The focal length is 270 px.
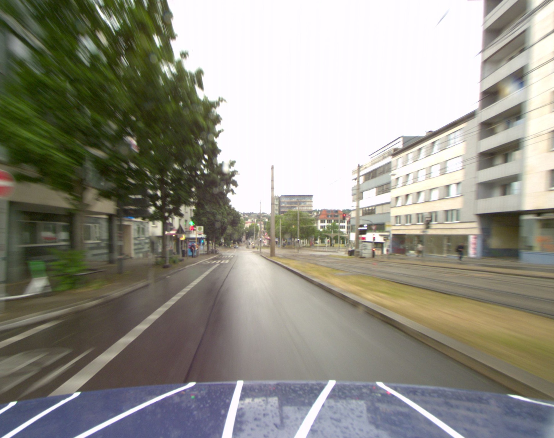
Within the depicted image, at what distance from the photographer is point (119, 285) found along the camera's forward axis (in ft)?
31.3

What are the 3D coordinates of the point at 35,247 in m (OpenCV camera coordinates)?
(-12.58, 1.42, 12.44)

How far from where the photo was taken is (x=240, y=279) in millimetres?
12067

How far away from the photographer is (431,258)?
33112 mm

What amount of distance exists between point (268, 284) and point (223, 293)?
7.53 feet

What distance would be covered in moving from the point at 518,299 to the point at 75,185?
1323cm

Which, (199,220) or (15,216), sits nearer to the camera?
(15,216)

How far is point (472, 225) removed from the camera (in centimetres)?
2966

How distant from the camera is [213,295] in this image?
27.3 ft

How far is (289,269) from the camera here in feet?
48.9

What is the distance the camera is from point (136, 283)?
1024 centimetres

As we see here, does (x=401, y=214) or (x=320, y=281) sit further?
(x=401, y=214)

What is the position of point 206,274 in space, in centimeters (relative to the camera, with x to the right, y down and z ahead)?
(-385, 299, 1393)

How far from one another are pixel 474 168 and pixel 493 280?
2227 cm

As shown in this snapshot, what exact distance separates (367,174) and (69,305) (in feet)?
175

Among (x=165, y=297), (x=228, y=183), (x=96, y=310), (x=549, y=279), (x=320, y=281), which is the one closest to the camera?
(x=96, y=310)

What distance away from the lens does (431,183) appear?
118 ft

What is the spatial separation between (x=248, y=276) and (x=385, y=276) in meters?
6.24

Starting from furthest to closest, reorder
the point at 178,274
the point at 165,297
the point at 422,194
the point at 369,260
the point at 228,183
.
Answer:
the point at 422,194
the point at 369,260
the point at 228,183
the point at 178,274
the point at 165,297

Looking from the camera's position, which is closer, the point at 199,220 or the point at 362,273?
the point at 362,273

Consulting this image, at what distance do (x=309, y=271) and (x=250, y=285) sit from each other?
4398mm

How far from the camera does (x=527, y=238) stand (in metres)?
24.8

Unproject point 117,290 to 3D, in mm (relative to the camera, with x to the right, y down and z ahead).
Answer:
(-5699, 2516, 8784)
